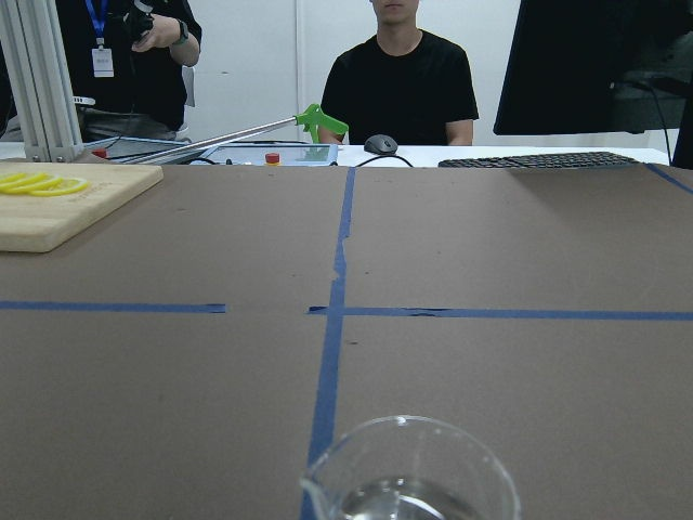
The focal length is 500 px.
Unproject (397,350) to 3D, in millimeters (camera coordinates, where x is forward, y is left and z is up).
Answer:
(285, -29, -52)

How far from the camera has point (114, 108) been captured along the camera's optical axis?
1.578 meters

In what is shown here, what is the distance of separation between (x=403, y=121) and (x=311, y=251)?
4.192 feet

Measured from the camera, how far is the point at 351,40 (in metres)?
2.379

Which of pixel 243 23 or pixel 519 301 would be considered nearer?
pixel 519 301

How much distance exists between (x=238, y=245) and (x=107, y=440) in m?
0.228

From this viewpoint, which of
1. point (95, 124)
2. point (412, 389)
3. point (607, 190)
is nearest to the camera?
point (412, 389)

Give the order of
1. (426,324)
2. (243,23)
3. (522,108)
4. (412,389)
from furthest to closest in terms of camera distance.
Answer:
(243,23) → (522,108) → (426,324) → (412,389)

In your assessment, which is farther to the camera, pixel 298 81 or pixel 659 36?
pixel 298 81

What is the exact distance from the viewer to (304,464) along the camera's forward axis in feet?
0.683

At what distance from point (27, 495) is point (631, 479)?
0.239 meters

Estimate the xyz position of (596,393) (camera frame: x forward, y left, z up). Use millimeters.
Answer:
(251, -125, -68)

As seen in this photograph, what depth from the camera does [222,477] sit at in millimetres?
202

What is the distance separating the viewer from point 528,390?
9.97 inches

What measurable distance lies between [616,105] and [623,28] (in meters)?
0.111

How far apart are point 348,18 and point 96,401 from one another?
2415 millimetres

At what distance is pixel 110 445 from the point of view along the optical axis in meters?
0.217

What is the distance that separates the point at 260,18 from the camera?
2.349 m

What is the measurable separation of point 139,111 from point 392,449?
164.7 centimetres

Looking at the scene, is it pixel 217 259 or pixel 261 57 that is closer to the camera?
pixel 217 259

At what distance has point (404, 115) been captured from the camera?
159.6cm

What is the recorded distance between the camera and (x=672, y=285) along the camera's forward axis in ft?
1.199

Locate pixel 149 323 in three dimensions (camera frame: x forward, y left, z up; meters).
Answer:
(0.310, 0.122, -0.040)
